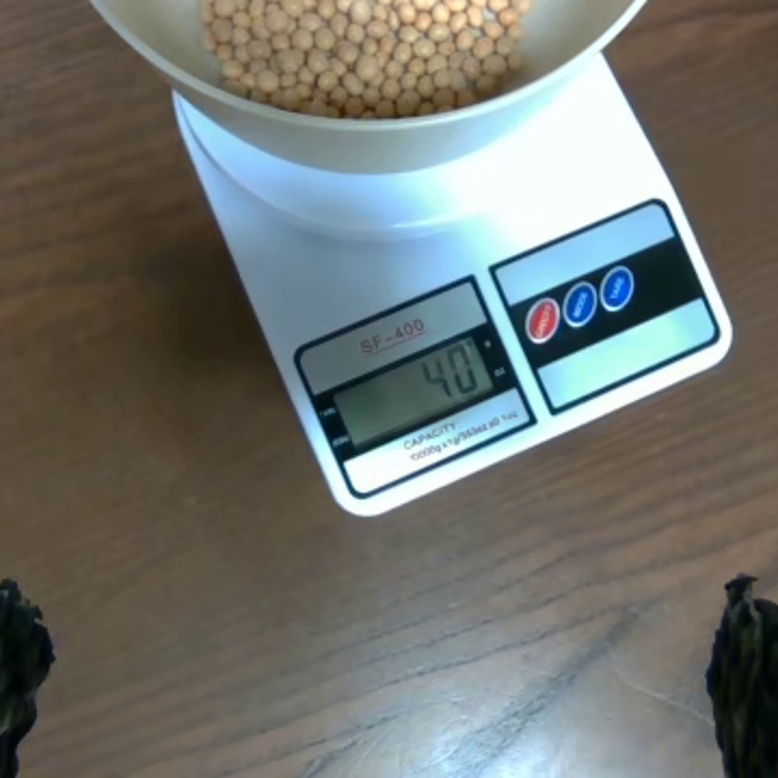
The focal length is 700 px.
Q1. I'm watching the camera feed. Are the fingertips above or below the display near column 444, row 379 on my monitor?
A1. Below

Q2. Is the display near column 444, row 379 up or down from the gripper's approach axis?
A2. down

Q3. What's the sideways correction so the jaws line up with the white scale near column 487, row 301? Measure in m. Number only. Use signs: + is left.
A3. -0.036

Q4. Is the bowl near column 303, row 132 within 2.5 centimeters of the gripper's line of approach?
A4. No

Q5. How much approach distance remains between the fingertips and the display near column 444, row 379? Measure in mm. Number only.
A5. 148

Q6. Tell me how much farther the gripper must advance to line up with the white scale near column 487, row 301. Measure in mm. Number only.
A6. 161

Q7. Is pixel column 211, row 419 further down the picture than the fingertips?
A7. No

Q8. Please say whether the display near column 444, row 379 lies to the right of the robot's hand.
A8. Yes

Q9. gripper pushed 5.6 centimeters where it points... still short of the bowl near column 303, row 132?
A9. Yes

